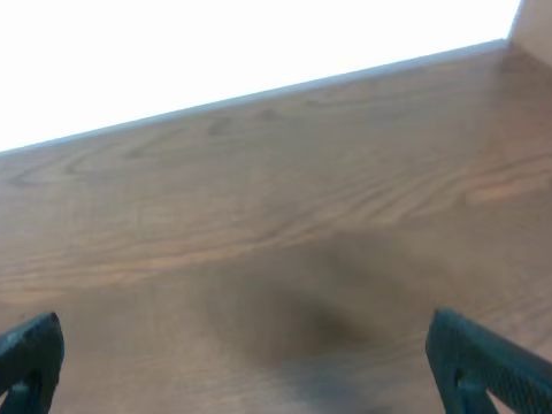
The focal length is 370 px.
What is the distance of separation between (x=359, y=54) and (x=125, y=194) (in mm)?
448

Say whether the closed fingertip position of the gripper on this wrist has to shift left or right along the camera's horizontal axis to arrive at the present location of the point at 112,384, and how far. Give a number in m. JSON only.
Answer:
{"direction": "left", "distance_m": 0.143}

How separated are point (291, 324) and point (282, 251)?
88 mm

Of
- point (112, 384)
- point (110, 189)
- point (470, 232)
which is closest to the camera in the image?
point (112, 384)

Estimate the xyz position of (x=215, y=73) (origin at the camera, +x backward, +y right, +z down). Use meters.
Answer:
(-0.608, -0.100, -0.221)

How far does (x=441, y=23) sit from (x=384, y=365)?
57.1 cm

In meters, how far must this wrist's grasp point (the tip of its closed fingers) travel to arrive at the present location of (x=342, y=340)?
0.278

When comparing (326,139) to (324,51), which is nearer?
(326,139)

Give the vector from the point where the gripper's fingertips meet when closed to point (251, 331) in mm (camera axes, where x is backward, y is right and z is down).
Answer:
(-266, -15, 86)

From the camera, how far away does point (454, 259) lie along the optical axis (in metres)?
0.399

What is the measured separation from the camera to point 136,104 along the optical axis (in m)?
0.616

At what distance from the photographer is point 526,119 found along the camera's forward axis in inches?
21.46

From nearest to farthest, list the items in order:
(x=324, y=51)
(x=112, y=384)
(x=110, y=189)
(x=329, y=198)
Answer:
1. (x=112, y=384)
2. (x=329, y=198)
3. (x=110, y=189)
4. (x=324, y=51)

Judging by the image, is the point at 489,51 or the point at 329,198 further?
the point at 489,51

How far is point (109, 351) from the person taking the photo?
13.99 inches

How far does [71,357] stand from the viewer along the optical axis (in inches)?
13.90

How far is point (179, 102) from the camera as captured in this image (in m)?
0.631

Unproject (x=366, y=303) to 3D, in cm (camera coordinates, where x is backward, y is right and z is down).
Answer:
(-37.3, 8.7, 9.4)

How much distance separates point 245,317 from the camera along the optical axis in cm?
37.1

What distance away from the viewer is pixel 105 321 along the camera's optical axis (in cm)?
37.7

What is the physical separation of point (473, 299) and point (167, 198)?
37.0 cm

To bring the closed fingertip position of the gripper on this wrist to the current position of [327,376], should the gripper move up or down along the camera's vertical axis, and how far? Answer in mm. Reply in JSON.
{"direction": "down", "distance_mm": 113}

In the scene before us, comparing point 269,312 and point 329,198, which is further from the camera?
point 329,198

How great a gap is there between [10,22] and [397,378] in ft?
2.138

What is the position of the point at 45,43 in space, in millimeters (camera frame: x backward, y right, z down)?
(-521, -343, -244)

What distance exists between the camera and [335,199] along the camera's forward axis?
47.0 cm

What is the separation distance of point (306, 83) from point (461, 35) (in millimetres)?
278
